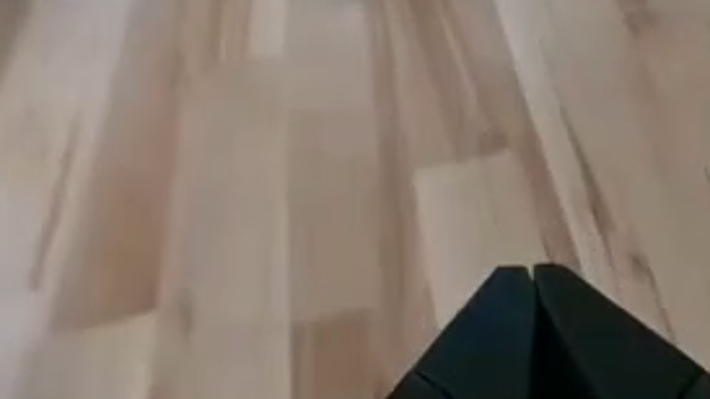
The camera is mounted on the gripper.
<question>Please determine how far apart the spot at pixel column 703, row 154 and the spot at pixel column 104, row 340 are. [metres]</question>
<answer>~0.196 metres</answer>
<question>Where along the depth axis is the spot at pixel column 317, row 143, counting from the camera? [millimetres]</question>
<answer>Somewhere near 308 millimetres.</answer>
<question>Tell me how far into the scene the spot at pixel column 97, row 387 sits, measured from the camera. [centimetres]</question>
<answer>About 26.5 centimetres from the camera.</answer>
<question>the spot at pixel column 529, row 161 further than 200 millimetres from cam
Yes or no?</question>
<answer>Yes</answer>
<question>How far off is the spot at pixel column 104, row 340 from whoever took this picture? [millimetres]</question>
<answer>Maybe 276 millimetres.</answer>
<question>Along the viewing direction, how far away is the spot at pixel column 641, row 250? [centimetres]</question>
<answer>23.6 centimetres, roughly.</answer>
